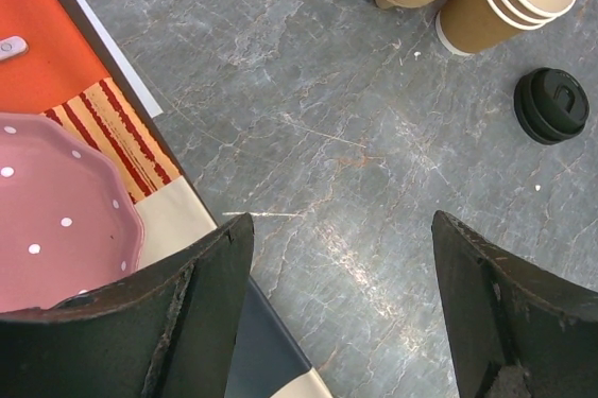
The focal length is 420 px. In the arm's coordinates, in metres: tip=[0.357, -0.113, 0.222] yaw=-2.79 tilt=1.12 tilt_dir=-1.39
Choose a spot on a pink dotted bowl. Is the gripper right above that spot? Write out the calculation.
Pink dotted bowl: pixel (71, 230)
Where the gripper would land: (259, 242)
Gap right in the image ≈ -0.134 m
Gap up in the image ≈ 0.007 m
Image right, in the arm's axes = (cos(yaw), sin(yaw)) = (cos(-2.79), sin(-2.79)) = (-0.939, -0.344)
Image up, in the arm's axes = (-sin(yaw), cos(yaw)) = (0.344, -0.939)
Move = gap right × image right + gap up × image up = -0.134 × (-0.939, -0.344) + 0.007 × (0.344, -0.939) = (0.128, 0.040) m
New position = tip + move = (0.357, -0.113) + (0.128, 0.040) = (0.485, -0.073) m
Length of the move = √(0.128² + 0.040²) = 0.134 m
Lined up (within 0.02 m)? 0.134 ≥ 0.02, so no
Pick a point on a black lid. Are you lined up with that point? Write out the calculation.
Black lid: pixel (550, 102)
Where the gripper would land: (259, 242)
Gap right in the image ≈ 0.306 m
Gap up in the image ≈ 0.153 m
Image right, in the arm's axes = (cos(yaw), sin(yaw)) = (cos(-2.79), sin(-2.79)) = (-0.939, -0.344)
Image up, in the arm's axes = (-sin(yaw), cos(yaw)) = (0.344, -0.939)
Move = gap right × image right + gap up × image up = 0.306 × (-0.939, -0.344) + 0.153 × (0.344, -0.939) = (-0.235, -0.249) m
New position = tip + move = (0.357, -0.113) + (-0.235, -0.249) = (0.122, -0.362) m
Length of the move = √((-0.235)² + (-0.249)²) = 0.342 m
Lined up (within 0.02 m)? 0.342 ≥ 0.02, so no
